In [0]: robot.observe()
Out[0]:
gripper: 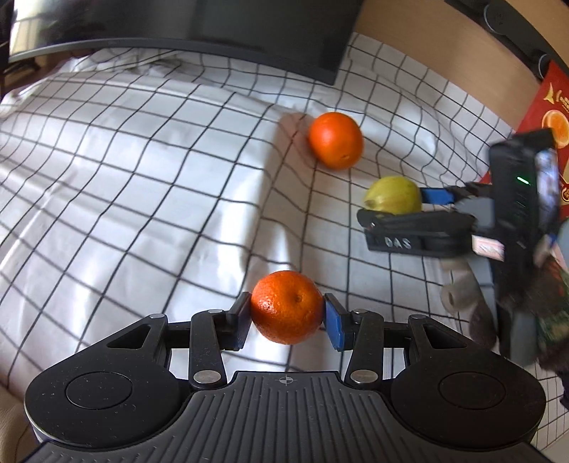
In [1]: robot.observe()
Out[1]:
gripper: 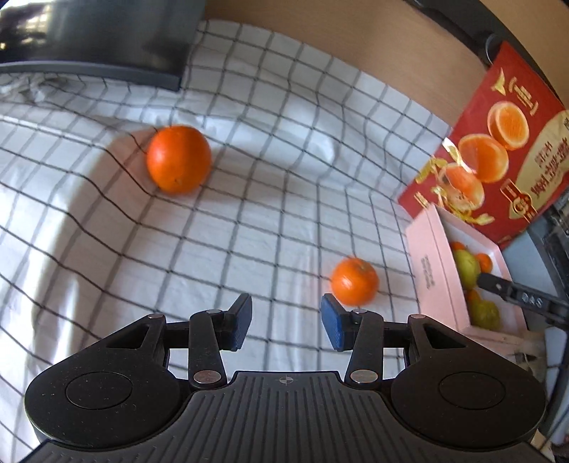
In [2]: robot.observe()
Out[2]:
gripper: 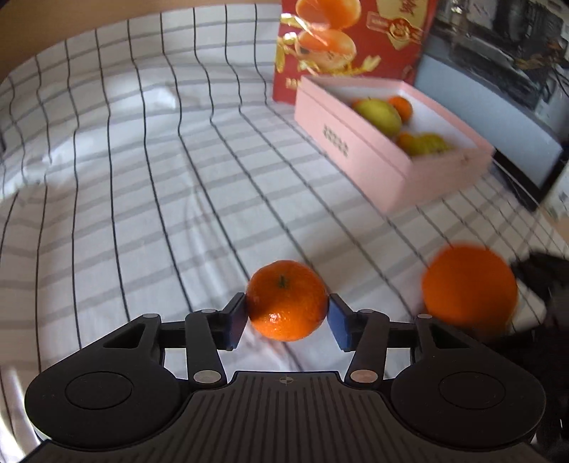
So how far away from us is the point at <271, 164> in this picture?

11.0 inches

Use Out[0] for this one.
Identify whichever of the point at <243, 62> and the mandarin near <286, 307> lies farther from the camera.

the point at <243, 62>

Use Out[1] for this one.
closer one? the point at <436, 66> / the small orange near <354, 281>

the small orange near <354, 281>

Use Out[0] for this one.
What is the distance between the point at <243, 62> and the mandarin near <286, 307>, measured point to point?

15.4 inches

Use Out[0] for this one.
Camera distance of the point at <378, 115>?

15.3 inches

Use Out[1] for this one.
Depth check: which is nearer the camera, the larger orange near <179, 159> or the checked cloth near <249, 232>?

the larger orange

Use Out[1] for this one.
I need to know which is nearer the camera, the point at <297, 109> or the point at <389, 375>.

the point at <389, 375>

